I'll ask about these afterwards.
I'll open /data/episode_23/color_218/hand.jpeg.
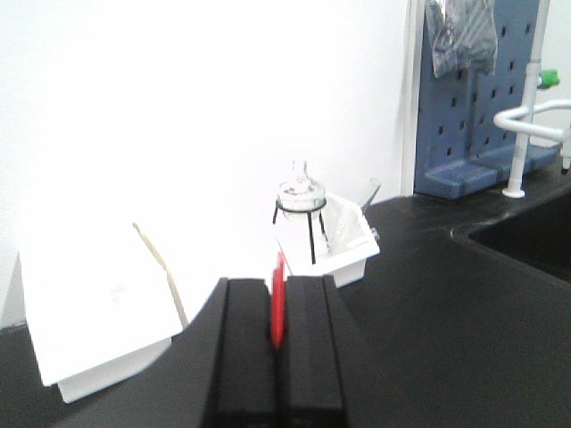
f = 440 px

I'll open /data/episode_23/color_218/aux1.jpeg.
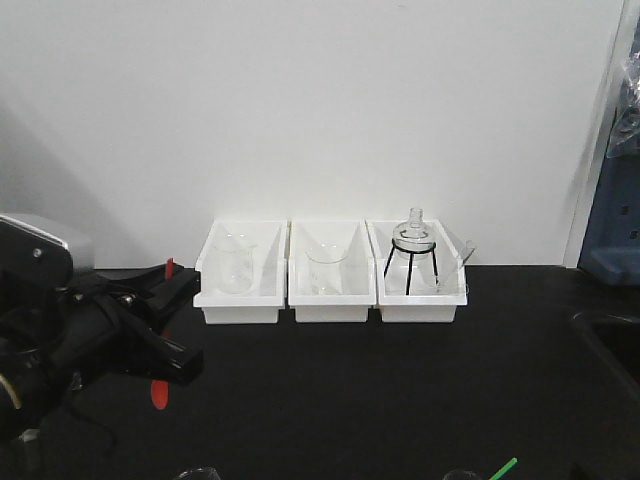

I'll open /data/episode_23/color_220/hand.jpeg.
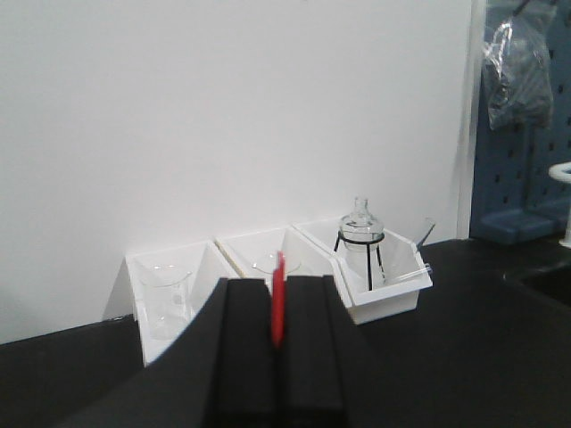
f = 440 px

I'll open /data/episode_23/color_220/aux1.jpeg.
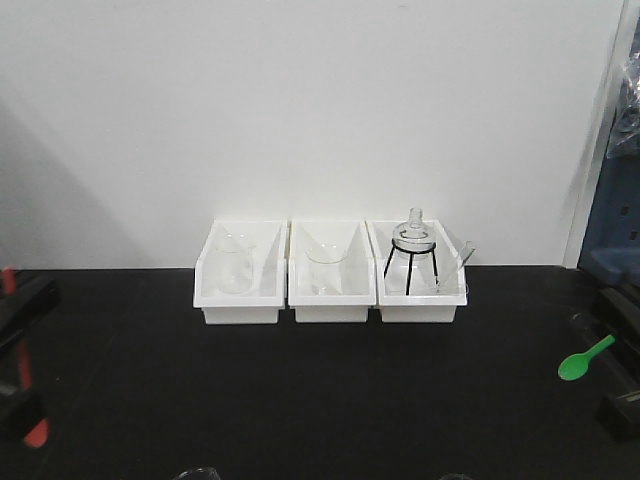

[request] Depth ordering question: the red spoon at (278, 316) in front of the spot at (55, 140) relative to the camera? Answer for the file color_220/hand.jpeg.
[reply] yes
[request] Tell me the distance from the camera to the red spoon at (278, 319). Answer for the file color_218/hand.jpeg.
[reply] 4.0 inches
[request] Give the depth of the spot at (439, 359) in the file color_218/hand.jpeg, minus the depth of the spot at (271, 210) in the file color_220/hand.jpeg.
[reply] -12.5 inches
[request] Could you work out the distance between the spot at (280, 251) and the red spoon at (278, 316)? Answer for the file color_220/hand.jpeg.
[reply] 30.2 inches
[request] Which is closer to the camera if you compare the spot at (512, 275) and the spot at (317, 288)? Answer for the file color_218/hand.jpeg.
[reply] the spot at (317, 288)
